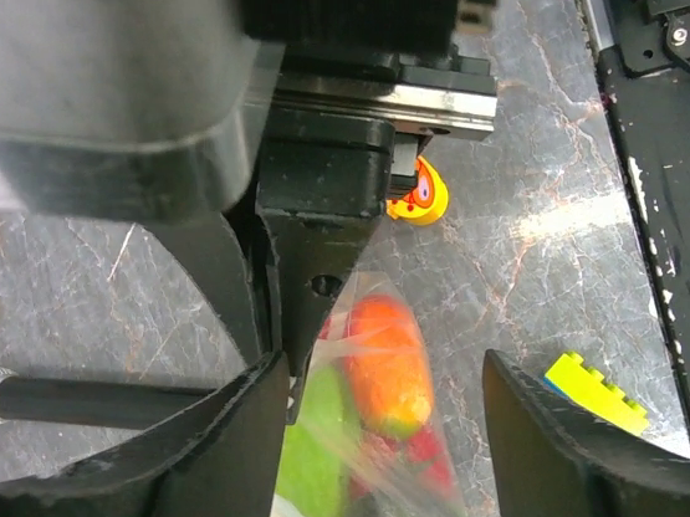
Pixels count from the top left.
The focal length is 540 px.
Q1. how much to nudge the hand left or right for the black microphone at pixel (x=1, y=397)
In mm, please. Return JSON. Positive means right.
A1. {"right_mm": -307}

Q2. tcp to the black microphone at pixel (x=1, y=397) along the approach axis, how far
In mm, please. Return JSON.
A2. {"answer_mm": 127}

